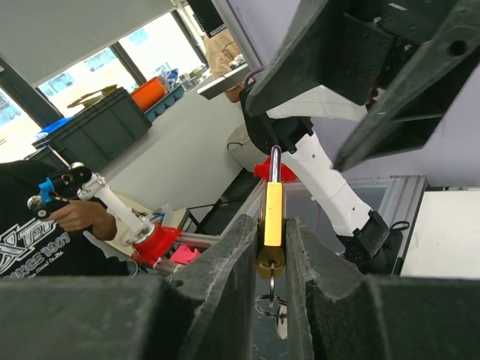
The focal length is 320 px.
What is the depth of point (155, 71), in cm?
275.3
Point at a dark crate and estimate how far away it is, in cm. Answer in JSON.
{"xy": [102, 130], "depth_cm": 202.1}
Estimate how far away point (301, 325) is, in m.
0.069
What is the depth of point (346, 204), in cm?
56.3
